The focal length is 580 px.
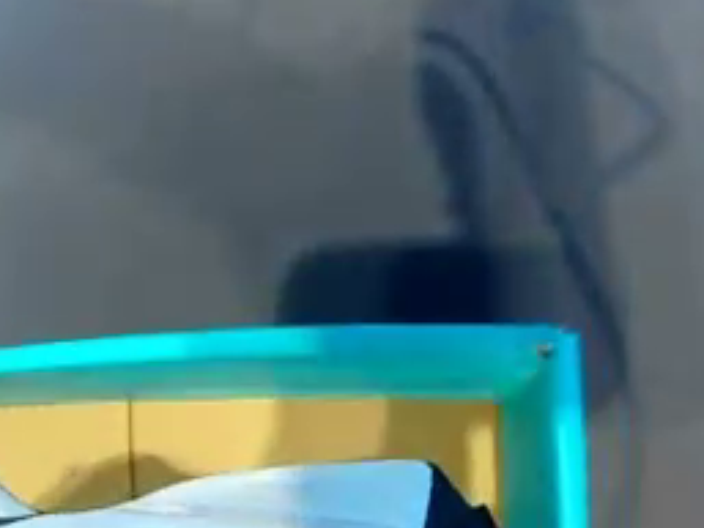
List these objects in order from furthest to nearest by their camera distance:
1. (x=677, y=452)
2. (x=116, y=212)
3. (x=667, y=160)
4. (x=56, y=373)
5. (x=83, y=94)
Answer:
(x=83, y=94) → (x=116, y=212) → (x=667, y=160) → (x=677, y=452) → (x=56, y=373)

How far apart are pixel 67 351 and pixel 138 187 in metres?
0.197

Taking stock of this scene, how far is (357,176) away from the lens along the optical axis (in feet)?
1.113

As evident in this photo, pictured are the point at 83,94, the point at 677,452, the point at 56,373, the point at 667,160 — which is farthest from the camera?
the point at 83,94

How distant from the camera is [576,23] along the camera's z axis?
1.168 feet

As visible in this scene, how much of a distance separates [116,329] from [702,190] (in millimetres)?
367

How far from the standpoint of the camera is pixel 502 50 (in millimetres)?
354

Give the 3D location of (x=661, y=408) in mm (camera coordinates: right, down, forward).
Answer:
(168, 76, 277)

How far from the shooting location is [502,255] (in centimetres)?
31.4

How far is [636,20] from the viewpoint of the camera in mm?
353

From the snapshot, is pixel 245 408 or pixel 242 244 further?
pixel 242 244

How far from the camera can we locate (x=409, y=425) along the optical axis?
28.8cm

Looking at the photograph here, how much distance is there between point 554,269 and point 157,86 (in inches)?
11.60

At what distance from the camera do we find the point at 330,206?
1.103 ft

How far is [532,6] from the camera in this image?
1.192 ft

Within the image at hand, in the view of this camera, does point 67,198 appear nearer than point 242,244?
No

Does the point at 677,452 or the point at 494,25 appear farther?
the point at 494,25

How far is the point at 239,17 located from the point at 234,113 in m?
0.085

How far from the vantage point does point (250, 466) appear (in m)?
0.294

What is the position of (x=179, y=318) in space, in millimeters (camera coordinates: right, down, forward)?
(-102, 26, 331)

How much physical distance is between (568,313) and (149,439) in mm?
246

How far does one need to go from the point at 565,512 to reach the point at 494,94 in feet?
0.880

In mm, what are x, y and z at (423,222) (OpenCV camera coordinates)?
(39, -23, 325)
